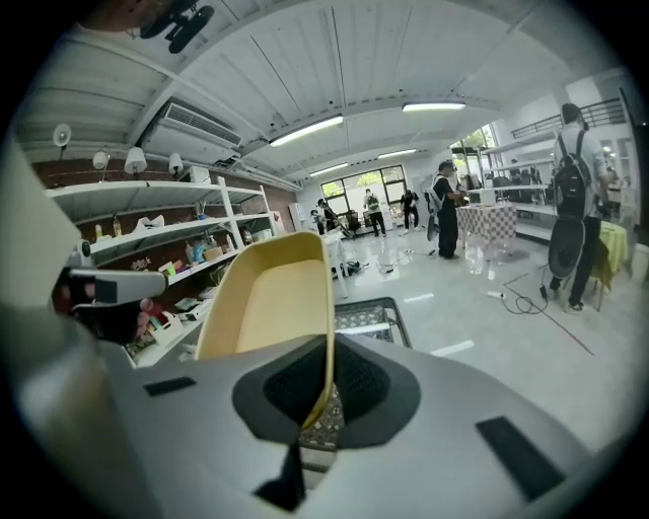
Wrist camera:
Query: how far apart the surface at (295, 186) and the surface at (285, 147)
Measure in feet. Tell me briefly.
Result: About 6.8 feet, straight-line.
Query: is the surface at (447, 295) closer than 3 feet to the camera
Result: No
Query: Camera-to-surface at (204, 176) range (feet)? Tell me briefly.
Result: Around 4.6 feet.
Query: For this image, determine the depth of the surface at (295, 186). Measure in feet. Tell me briefly.
Result: Around 16.6 feet.
Query: How much distance separates the camera from the surface at (275, 196) (feet)? Tell me briefly.
Result: Somewhere near 14.7 feet.
Query: distance between the surface at (447, 295) and the surface at (382, 276) (feet)? Tell me briefly.
Result: ~3.4 feet
Query: How far away does the surface at (382, 276) sit from the point where this was shot (feet)? Tell me briefly.
Result: Around 7.6 feet.
Query: What's the 3D distance the surface at (275, 196) to the surface at (204, 176) (feet)? Tell me briefly.
Result: Close to 10.6 feet.
